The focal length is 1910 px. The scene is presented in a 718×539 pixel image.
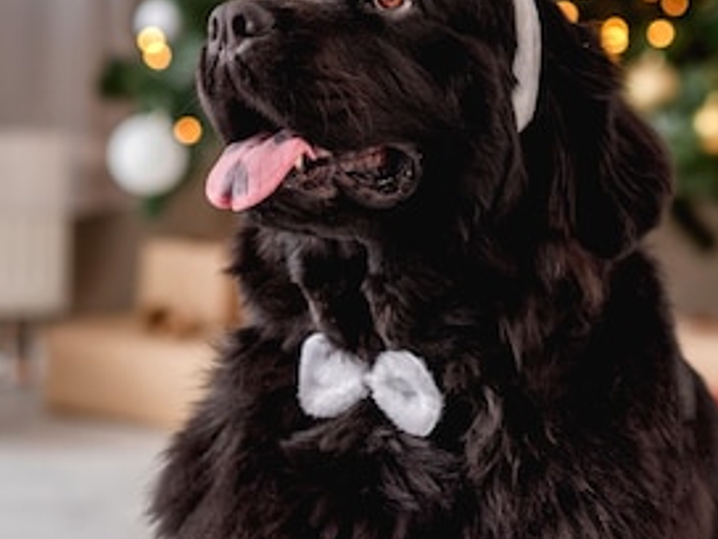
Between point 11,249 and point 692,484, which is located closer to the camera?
point 692,484

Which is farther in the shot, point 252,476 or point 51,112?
point 51,112

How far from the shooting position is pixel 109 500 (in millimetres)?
2794

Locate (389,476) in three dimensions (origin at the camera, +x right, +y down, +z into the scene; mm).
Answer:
(20, 135, 1260)

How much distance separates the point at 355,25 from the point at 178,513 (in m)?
0.37

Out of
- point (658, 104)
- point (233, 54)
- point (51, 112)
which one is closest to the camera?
point (233, 54)

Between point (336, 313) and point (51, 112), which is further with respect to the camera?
point (51, 112)

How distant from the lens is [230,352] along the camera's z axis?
1.34 metres

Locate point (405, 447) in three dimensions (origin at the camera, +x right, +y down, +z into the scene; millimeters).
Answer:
(30, 116, 1258)

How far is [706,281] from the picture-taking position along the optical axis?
4.15 metres

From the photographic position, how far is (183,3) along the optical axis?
11.1 feet

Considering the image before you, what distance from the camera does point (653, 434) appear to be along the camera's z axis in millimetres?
1245

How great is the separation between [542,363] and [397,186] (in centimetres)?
15

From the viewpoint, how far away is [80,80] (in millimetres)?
3901

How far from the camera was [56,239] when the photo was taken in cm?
373

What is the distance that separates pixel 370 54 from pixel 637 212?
0.21 metres

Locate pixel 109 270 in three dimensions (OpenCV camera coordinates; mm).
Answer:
(-538, 2, 4179)

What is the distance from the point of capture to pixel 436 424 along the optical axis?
4.12 feet

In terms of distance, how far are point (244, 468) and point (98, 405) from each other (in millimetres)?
2249

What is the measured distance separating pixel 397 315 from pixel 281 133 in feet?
0.48

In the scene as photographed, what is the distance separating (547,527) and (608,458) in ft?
0.20

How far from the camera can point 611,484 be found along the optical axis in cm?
123

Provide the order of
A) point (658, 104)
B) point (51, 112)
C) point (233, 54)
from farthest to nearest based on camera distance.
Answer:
1. point (51, 112)
2. point (658, 104)
3. point (233, 54)
